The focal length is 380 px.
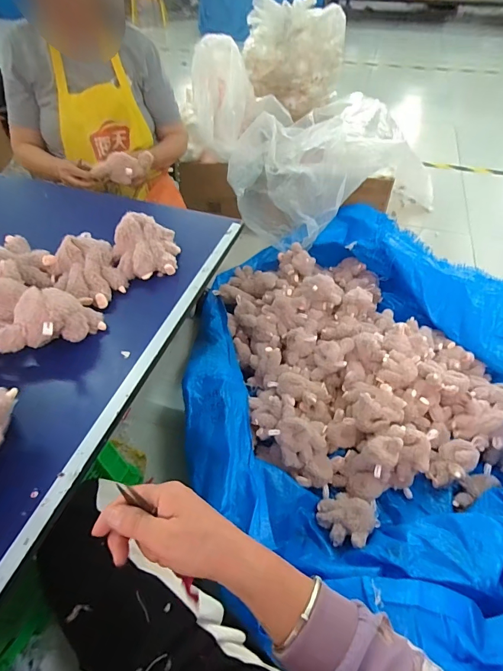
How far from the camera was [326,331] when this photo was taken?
109.4 centimetres

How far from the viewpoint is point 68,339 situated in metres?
0.53

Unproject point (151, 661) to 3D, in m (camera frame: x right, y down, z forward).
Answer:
(-0.110, 0.359, 0.416)

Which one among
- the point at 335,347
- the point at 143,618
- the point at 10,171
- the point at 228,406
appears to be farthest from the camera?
the point at 10,171

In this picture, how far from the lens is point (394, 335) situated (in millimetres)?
1025

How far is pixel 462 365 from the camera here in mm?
1061

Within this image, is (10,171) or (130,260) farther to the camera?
(10,171)

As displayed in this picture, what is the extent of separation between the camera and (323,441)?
3.042 feet

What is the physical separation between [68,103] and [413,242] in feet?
3.60

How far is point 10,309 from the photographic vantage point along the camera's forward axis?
526 millimetres

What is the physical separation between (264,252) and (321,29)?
1117 mm

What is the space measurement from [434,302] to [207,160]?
1.00 metres

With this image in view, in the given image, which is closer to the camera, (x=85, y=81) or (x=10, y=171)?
(x=85, y=81)

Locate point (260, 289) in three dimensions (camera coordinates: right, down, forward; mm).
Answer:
(29, -158, 1287)

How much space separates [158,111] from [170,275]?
694 millimetres

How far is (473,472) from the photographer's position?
2.998 feet

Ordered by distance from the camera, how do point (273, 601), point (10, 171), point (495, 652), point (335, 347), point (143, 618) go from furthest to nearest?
point (10, 171), point (335, 347), point (495, 652), point (143, 618), point (273, 601)

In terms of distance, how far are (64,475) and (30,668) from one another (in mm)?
553

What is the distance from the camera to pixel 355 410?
935mm

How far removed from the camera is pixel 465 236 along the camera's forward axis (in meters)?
1.59

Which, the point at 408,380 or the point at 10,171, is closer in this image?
the point at 408,380

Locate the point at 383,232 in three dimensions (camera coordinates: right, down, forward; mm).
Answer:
(435, -338, 1244)

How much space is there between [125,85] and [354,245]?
32.24 inches
